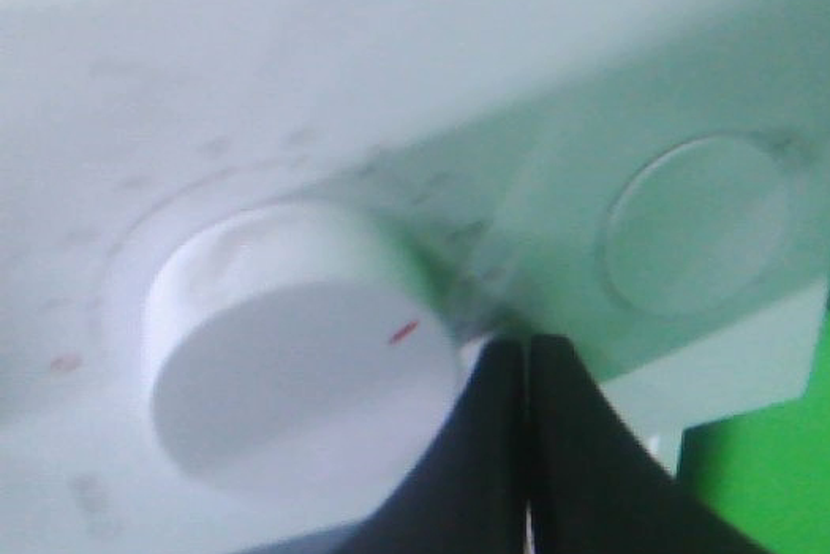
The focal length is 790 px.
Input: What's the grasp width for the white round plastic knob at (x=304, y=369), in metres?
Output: Roughly 0.038 metres.
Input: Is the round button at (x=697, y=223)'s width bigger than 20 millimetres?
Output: Yes.
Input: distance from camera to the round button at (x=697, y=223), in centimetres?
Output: 12.0 centimetres, roughly.
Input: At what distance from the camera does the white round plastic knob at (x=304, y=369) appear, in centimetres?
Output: The camera is 9.2 centimetres from the white round plastic knob at (x=304, y=369).
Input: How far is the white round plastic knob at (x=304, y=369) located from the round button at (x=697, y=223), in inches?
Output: About 2.4 inches.
